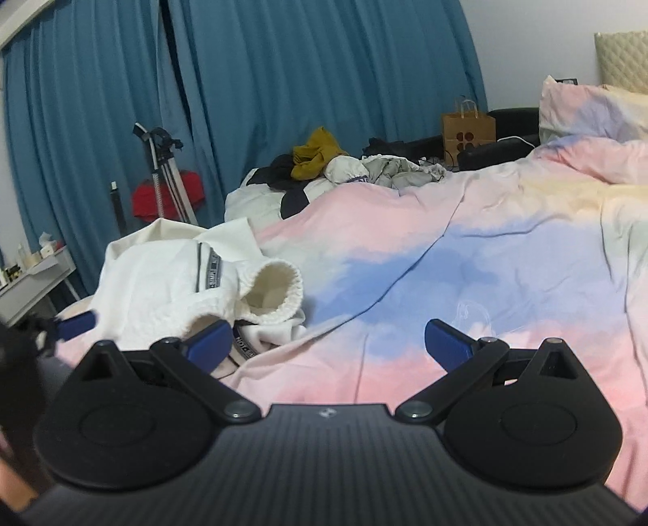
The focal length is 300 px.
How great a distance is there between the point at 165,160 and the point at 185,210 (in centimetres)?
26.3

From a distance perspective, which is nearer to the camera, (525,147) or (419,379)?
(419,379)

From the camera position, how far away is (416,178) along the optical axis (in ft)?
3.624

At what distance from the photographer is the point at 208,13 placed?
1.145m

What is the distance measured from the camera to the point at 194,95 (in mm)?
1326

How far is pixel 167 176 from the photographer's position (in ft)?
4.128

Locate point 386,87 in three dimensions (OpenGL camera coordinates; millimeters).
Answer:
(302, 898, -1422)

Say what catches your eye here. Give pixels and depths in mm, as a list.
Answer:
- paper bag (468,132): 1322 mm
- pastel duvet (466,259): 365 mm

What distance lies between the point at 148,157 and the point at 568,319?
170.1 centimetres

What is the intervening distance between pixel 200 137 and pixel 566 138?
1609mm

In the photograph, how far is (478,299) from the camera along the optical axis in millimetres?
293

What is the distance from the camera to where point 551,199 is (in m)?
0.405

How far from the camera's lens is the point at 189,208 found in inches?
52.45

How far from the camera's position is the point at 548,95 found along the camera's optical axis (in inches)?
27.81

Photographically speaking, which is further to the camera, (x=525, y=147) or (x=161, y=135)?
(x=161, y=135)

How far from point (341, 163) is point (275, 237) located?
25.84 inches

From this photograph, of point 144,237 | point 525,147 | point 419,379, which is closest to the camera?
point 419,379

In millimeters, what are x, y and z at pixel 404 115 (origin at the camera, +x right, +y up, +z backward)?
(411, 769, -1500)
